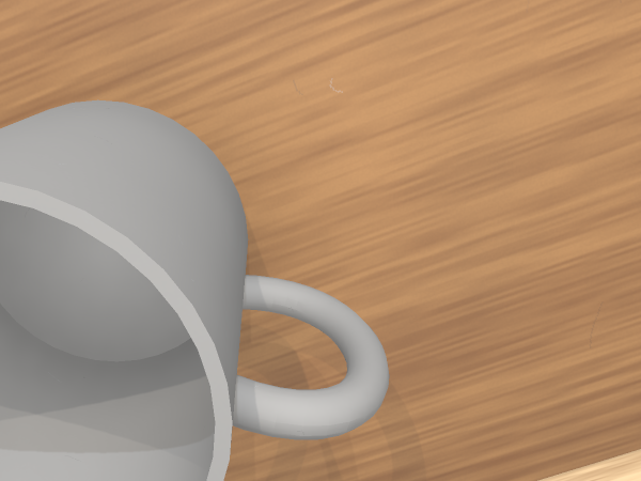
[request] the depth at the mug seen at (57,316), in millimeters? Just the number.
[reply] 210
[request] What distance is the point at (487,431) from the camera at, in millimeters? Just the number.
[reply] 240
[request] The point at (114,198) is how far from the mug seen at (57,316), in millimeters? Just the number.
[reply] 114
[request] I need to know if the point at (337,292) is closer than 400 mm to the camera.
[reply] Yes.
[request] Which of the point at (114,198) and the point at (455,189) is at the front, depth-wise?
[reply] point at (114,198)
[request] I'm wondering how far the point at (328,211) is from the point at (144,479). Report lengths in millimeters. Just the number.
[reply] 97
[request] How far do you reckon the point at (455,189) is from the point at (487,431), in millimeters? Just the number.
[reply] 90
